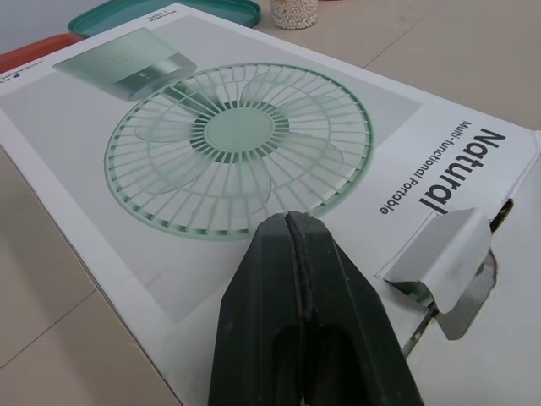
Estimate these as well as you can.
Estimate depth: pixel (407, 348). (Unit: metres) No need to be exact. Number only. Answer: 0.08
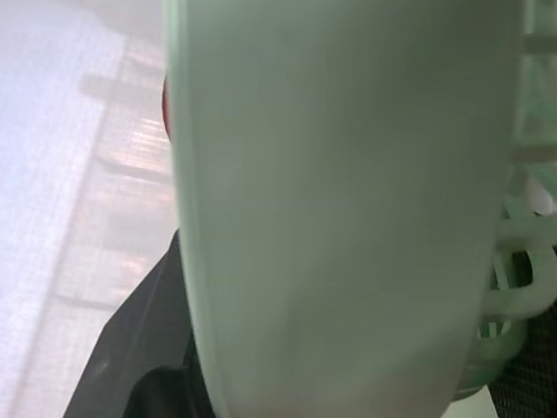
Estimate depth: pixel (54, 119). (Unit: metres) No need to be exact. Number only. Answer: 0.62
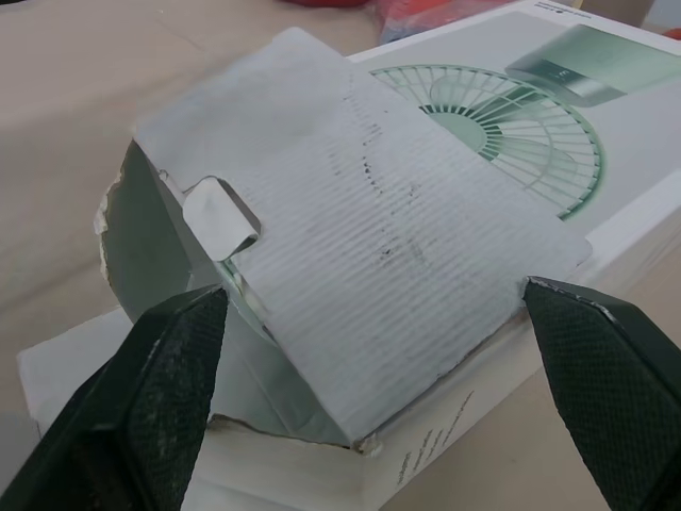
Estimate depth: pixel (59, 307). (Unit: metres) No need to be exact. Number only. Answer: 0.21
